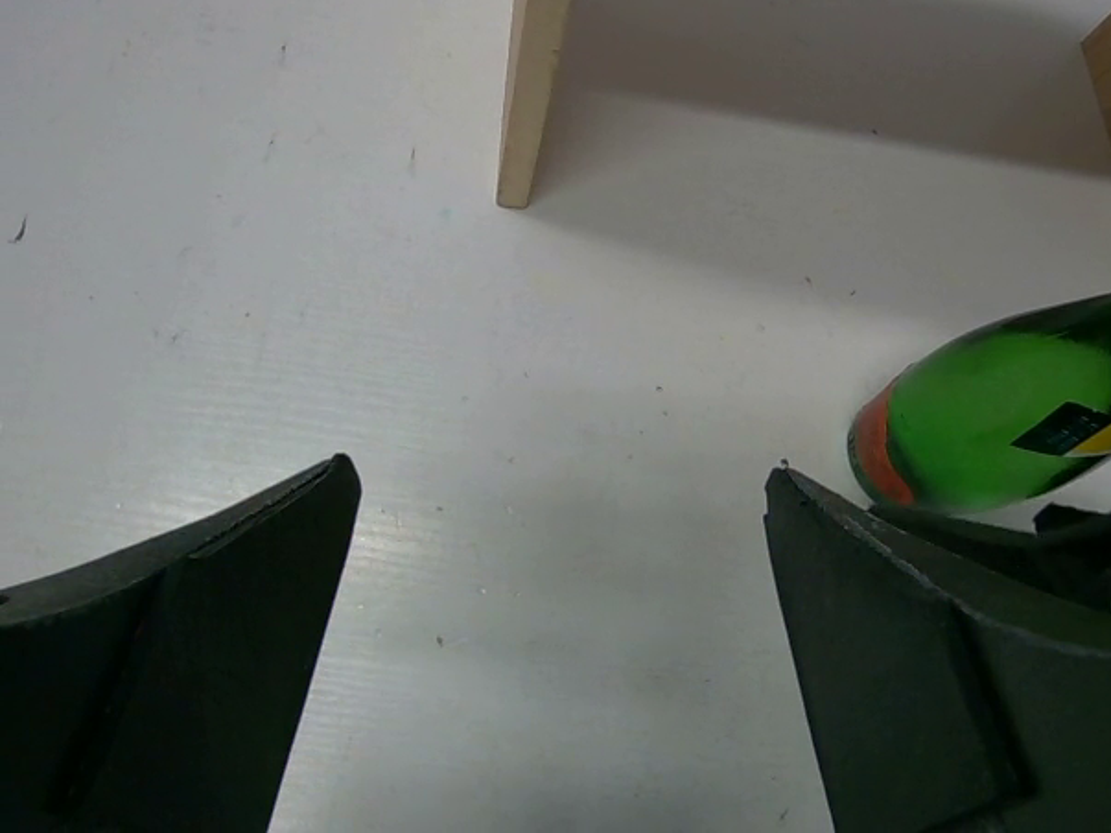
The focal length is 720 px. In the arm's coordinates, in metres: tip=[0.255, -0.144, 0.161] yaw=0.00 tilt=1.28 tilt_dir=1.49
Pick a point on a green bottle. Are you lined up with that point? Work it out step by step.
Green bottle: pixel (1034, 398)
Where the gripper would land if lowered vertically: (482, 582)
Gap right in the image ≈ 0.167 m
Gap up in the image ≈ 0.050 m
Image right, in the arm's axes = (cos(yaw), sin(yaw)) = (cos(0.00), sin(0.00)) = (1.000, 0.000)
Image up, in the arm's axes = (-sin(yaw), cos(yaw)) = (0.000, 1.000)
Move = gap right × image right + gap up × image up = 0.167 × (1.000, 0.000) + 0.050 × (0.000, 1.000) = (0.167, 0.050) m
New position = tip + move = (0.255, -0.144) + (0.167, 0.050) = (0.422, -0.094) m
Distance to move = √(0.167² + 0.050²) = 0.174 m
Lined up (within 0.02 m)? 0.174 ≥ 0.02, so no
